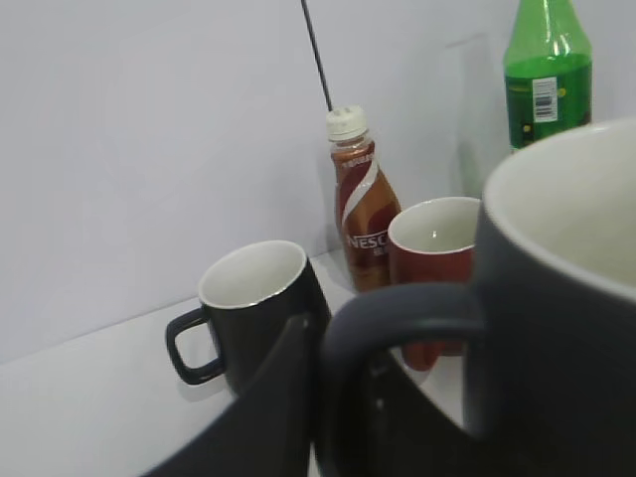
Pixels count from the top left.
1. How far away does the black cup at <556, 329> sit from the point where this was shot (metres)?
0.070 metres
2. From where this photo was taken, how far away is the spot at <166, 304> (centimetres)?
49.7 centimetres
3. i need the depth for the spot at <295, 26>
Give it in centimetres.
42.5 centimetres
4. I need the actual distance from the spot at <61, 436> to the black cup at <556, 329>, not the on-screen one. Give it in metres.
0.400 metres
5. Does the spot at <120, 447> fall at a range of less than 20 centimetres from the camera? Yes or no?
no
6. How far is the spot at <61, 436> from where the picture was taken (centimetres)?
36.7 centimetres
